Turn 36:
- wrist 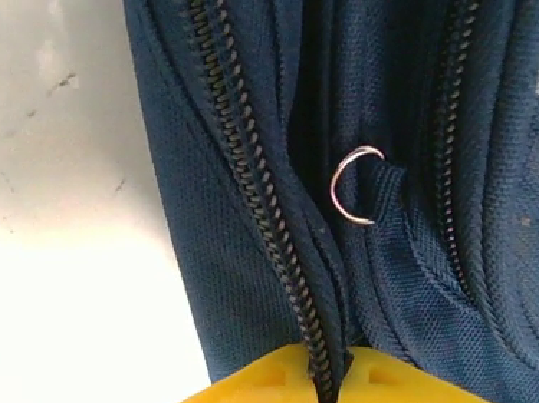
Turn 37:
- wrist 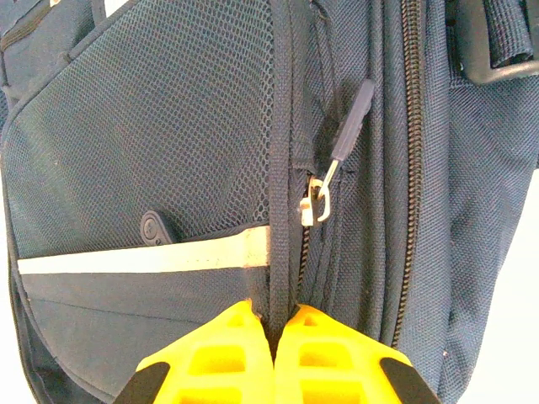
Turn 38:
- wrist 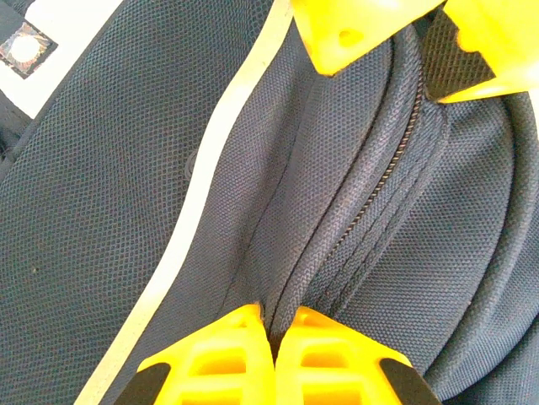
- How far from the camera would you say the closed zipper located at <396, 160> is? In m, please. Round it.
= 0.08
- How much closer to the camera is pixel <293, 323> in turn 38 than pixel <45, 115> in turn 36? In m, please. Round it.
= 0.02
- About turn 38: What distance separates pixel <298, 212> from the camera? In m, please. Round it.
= 0.08
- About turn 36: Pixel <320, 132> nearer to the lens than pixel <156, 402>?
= Yes.
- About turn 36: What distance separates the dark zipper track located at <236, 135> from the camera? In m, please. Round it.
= 0.08
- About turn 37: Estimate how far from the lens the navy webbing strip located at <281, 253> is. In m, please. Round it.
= 0.09
